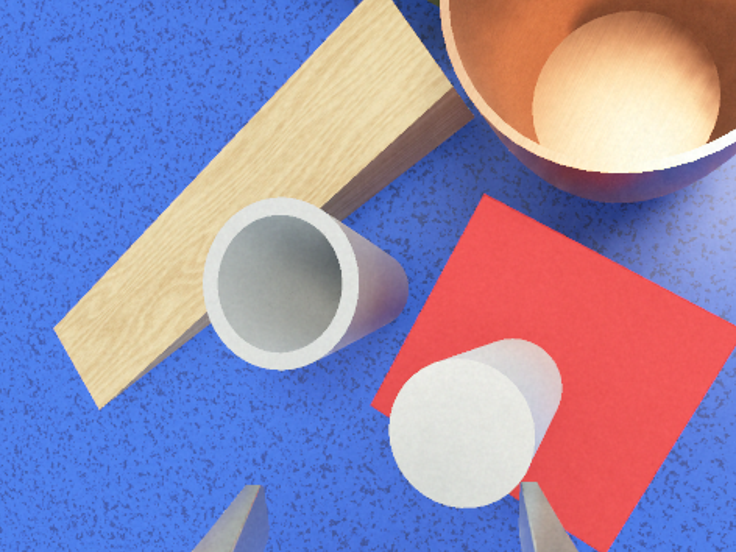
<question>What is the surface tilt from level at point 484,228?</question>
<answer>0°.</answer>
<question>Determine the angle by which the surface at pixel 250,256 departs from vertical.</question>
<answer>7°.</answer>
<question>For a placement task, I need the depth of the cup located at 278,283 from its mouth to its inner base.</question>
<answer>0.073 meters.</answer>
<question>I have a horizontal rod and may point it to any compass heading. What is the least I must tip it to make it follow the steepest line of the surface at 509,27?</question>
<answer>84°.</answer>
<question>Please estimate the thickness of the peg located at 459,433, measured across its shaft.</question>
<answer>0.026 meters.</answer>
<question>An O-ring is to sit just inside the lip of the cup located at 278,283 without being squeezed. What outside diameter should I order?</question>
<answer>0.039 meters.</answer>
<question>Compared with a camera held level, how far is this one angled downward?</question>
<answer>69°.</answer>
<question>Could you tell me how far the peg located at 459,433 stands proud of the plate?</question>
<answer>0.066 meters.</answer>
